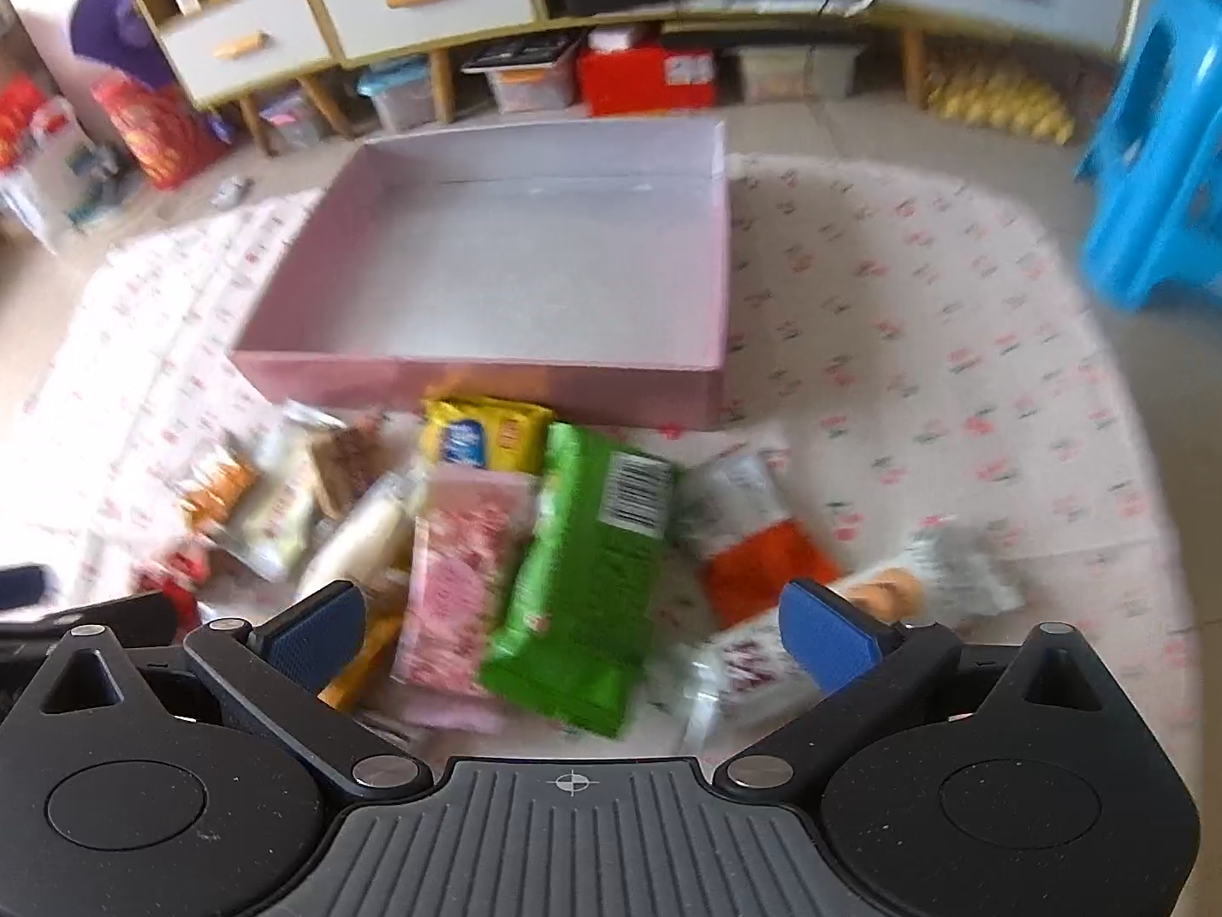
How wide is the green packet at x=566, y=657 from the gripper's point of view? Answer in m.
0.046 m
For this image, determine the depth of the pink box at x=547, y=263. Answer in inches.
14.2 in
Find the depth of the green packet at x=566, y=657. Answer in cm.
20.2 cm
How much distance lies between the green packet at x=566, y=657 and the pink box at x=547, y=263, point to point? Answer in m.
0.234 m
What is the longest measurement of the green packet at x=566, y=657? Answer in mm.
102 mm
